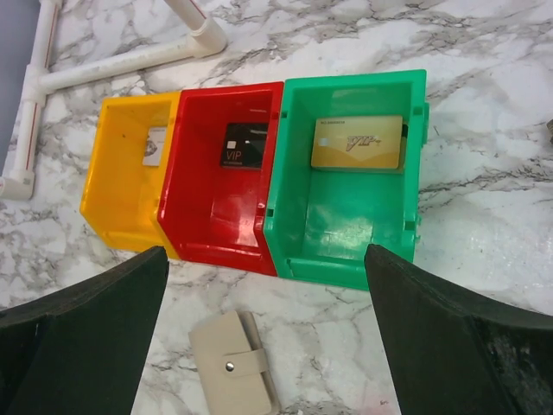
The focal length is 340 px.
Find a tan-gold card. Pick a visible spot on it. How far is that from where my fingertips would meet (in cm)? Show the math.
Where the fingertips would meet: pixel (264, 254), depth ≈ 14.9 cm
Tan-gold card: pixel (358, 142), depth ≈ 33.4 cm
Ahead = object depth - fingertip depth = 33.4 - 14.9 = 18.5 cm
Right of the fingertips ≈ 8.4 cm
Down from the fingertips ≈ -8.6 cm
Total distance = √(ahead² + right² + down²) = √(18.5² + 8.4² + (-8.6)²) = 22.1 cm
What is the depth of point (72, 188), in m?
0.524
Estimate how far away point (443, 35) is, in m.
0.338
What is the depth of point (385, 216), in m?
0.327
